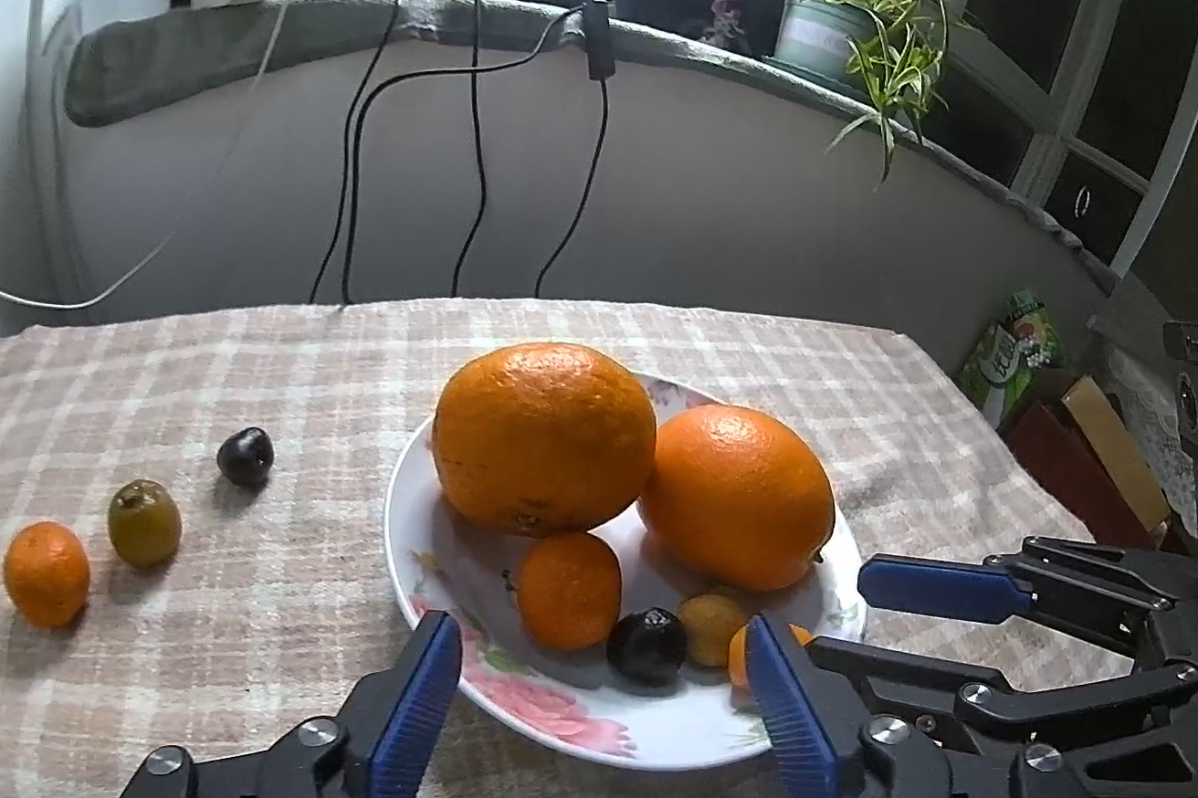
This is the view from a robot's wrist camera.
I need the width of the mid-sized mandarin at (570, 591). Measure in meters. 0.033 meters
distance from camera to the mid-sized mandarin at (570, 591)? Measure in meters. 0.166 meters
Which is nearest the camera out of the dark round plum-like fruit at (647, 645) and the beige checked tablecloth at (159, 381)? The dark round plum-like fruit
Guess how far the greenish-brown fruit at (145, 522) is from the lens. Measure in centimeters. 15.3 centimeters
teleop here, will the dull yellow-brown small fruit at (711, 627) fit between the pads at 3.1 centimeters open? Yep
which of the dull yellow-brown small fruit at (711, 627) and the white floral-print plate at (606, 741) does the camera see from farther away The dull yellow-brown small fruit
